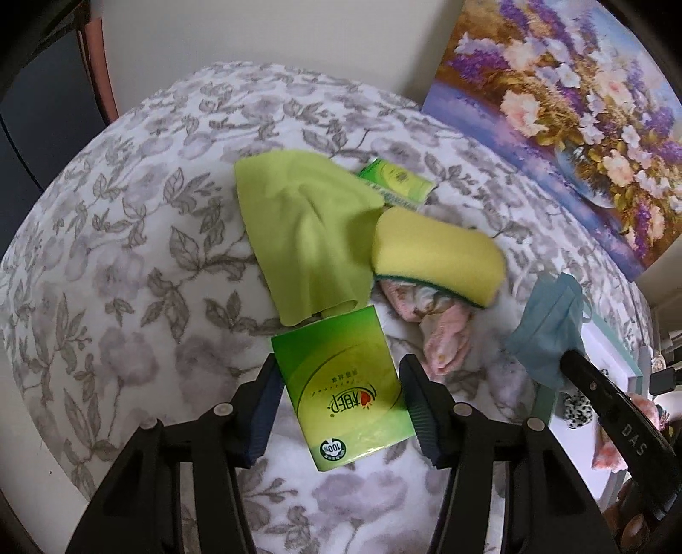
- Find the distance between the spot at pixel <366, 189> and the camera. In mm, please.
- Somewhere near 220 mm.
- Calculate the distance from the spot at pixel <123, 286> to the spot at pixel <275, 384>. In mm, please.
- My estimate is 186 mm.
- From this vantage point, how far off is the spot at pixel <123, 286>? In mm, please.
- Depth: 174 mm.
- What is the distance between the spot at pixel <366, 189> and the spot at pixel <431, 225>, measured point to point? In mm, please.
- Looks like 76 mm.
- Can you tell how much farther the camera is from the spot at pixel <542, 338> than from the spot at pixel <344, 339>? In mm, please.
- The spot at pixel <542, 338> is farther by 30 mm.
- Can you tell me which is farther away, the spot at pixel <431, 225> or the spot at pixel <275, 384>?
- I think the spot at pixel <431, 225>.
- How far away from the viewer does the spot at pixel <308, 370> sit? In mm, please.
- Somewhere near 102 mm.
